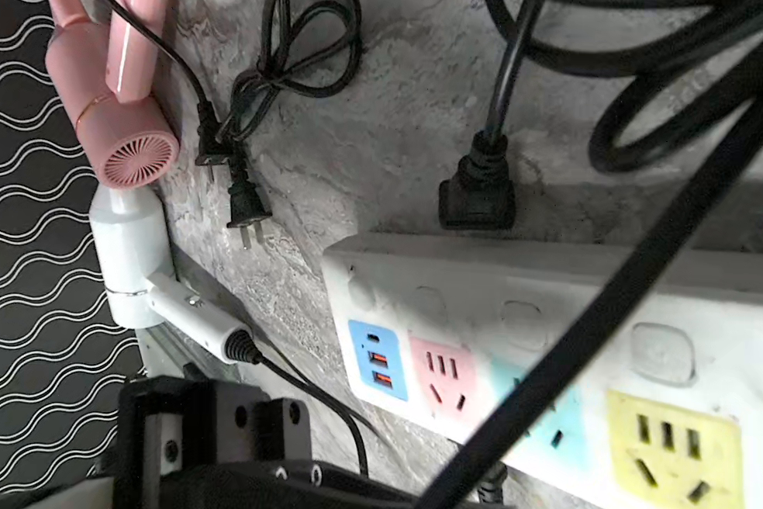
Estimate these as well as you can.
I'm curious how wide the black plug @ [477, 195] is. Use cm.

About 2.7 centimetres.

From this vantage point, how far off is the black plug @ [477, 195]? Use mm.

About 194 millimetres.

